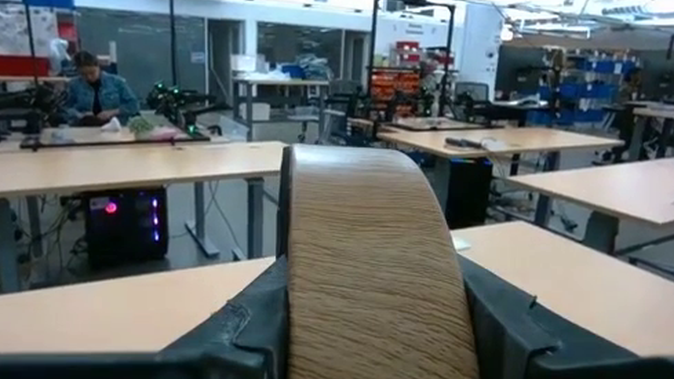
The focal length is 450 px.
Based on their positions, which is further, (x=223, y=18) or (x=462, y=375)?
(x=223, y=18)

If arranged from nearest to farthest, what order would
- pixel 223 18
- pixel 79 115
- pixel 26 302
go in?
1. pixel 26 302
2. pixel 79 115
3. pixel 223 18

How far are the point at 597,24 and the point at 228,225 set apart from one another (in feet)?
15.213

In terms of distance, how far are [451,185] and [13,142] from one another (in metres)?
2.765

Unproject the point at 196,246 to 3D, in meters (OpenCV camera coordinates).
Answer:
(-1.038, 0.417, 3.287)

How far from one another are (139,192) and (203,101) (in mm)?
865

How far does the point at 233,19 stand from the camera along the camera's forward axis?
5.111m

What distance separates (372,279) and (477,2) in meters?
5.552

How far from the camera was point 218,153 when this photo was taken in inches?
101.55

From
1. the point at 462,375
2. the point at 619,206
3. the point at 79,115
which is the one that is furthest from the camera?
the point at 79,115

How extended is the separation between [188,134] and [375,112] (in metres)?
1.612

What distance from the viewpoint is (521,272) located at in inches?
47.63

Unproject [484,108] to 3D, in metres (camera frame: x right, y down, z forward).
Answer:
(1.300, -0.718, 3.944)

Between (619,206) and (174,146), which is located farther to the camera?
(174,146)

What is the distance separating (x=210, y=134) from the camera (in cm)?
307.1

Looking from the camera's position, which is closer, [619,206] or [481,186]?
[619,206]

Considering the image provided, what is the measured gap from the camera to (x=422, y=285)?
0.295 feet

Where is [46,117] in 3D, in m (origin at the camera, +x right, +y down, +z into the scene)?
(-1.812, -0.447, 2.745)

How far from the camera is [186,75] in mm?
5162

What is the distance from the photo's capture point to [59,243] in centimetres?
290.2

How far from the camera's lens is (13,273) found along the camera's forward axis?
84.32 inches

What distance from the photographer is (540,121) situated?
13.611ft

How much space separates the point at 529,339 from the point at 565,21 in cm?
589.9
